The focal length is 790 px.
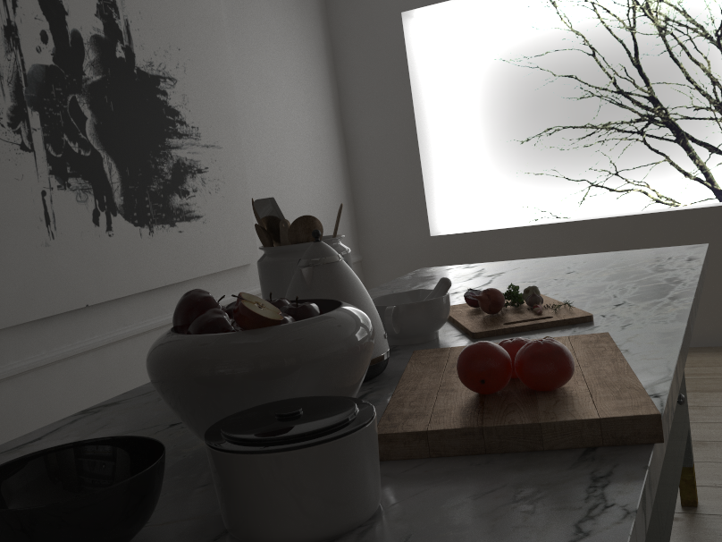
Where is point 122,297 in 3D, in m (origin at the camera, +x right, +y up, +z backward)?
(-0.88, -0.10, -2.89)

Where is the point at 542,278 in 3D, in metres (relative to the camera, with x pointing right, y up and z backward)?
(0.46, -0.02, -2.02)

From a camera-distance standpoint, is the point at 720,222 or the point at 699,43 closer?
the point at 720,222

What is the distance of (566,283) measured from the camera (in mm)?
1879

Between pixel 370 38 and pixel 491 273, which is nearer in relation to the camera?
pixel 491 273

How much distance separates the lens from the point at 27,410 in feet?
8.11

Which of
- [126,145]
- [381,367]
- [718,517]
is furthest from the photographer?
[126,145]

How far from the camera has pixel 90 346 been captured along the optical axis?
8.90ft

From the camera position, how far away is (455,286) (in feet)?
6.85

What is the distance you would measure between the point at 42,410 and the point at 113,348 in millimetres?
372

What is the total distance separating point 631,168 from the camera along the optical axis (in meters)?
4.40

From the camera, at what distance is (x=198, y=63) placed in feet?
11.0

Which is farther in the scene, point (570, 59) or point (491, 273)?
point (570, 59)

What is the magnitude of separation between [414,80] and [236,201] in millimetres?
1499

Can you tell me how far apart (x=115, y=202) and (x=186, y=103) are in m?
0.63

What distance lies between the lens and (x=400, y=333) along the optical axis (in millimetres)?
1410

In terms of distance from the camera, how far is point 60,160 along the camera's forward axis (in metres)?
2.62

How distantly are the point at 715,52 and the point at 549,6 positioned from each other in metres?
0.91

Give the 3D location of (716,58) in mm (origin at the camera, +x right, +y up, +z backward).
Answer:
(1842, 1102, -4145)

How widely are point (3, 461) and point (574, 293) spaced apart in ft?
3.87

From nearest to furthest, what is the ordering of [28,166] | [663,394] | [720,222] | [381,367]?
[663,394] → [381,367] → [28,166] → [720,222]

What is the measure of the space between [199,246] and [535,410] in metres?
2.57

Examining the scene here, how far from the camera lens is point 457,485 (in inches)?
29.7
